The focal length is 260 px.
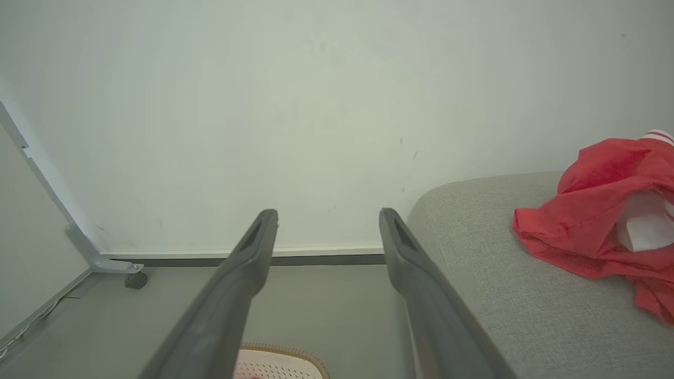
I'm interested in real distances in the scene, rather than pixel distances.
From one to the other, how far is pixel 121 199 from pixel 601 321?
3.631 feet

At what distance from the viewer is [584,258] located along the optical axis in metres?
0.244

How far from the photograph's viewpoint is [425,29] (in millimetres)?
475

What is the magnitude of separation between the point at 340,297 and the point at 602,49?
769mm

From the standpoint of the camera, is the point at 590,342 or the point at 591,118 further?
the point at 591,118

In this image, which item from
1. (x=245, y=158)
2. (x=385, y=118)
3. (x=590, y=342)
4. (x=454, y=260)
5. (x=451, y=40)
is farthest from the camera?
(x=245, y=158)

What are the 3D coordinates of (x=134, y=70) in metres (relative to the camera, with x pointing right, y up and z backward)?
(-0.484, 0.331, -0.592)

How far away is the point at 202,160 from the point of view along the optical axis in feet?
2.271

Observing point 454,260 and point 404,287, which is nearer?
point 404,287

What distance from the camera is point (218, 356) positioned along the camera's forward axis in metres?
0.061

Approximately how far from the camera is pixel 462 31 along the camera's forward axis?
46.7cm

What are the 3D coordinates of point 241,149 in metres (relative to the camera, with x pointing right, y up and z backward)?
(-0.245, 0.153, -0.660)

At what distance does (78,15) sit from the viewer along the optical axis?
1.766ft

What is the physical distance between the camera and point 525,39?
0.456 m

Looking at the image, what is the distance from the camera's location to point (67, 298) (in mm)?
853

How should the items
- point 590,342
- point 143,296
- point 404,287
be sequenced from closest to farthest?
point 404,287 < point 590,342 < point 143,296

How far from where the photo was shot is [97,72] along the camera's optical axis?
606 mm

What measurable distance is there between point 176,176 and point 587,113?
3.282ft

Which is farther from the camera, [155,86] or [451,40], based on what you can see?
[155,86]

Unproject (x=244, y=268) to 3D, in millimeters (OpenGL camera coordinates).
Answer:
(-30, -19, -81)

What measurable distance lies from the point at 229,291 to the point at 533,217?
343mm

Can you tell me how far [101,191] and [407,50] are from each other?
3.220 ft

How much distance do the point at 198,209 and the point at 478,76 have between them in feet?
2.634
